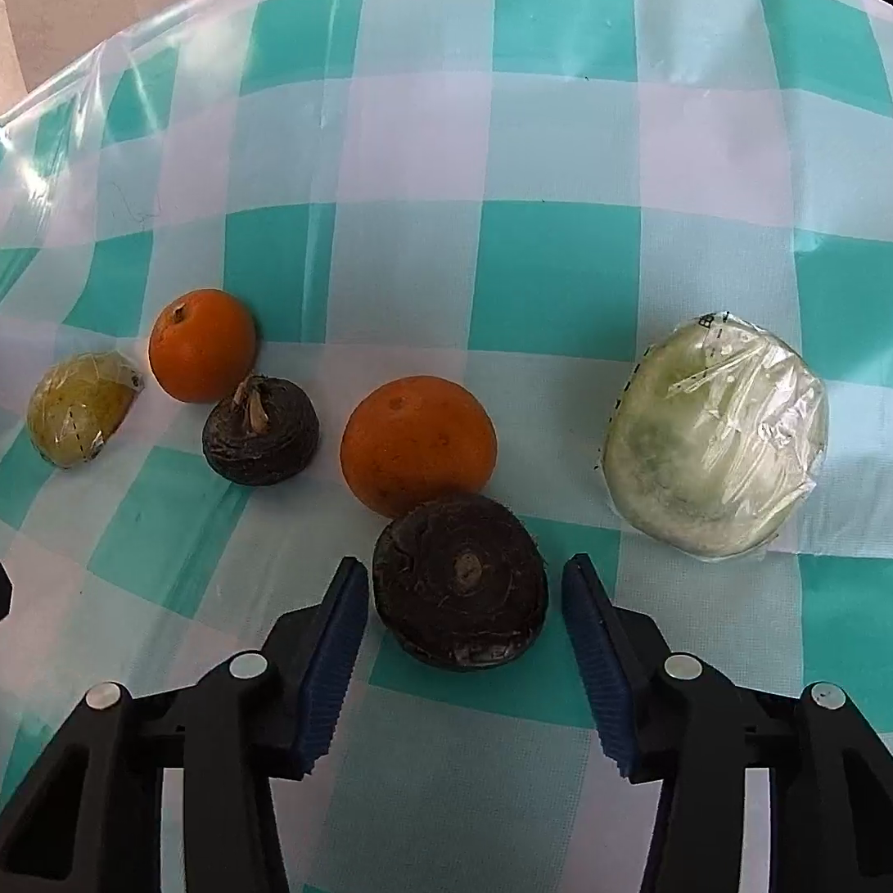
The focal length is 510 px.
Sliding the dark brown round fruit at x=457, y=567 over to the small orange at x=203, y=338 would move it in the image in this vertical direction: up.
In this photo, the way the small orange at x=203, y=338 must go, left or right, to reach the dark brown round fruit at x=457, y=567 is right.
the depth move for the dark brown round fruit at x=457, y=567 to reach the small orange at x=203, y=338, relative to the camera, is farther
